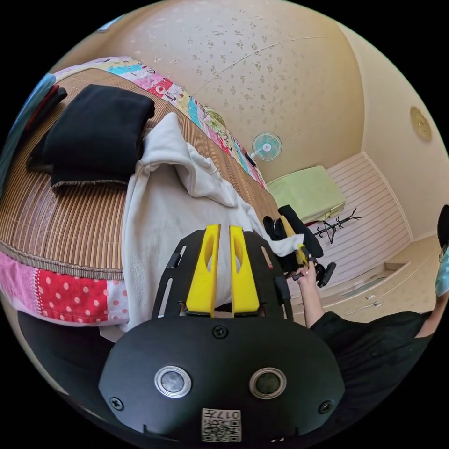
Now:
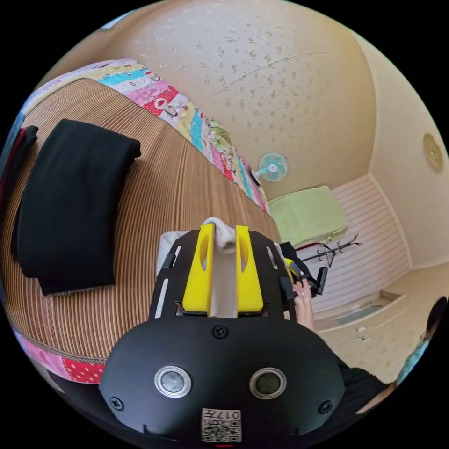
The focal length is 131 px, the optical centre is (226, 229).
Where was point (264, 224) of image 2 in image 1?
[263, 197]
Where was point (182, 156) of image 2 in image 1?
[184, 127]
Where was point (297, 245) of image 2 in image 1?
hidden
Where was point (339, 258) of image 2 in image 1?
[340, 234]
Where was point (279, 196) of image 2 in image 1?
[276, 178]
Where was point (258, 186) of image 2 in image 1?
[254, 166]
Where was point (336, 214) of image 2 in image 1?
[332, 191]
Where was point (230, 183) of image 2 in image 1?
[228, 156]
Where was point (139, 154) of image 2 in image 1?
[152, 116]
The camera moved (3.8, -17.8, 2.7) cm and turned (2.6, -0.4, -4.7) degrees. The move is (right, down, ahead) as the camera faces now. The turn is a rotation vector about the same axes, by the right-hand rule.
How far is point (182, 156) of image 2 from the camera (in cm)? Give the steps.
In image 1: (184, 127)
Lens distortion: too large to triangulate
Depth by eye: about 54.6 cm
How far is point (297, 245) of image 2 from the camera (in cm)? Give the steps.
In image 1: hidden, so can't triangulate
Depth by eye: about 208.2 cm
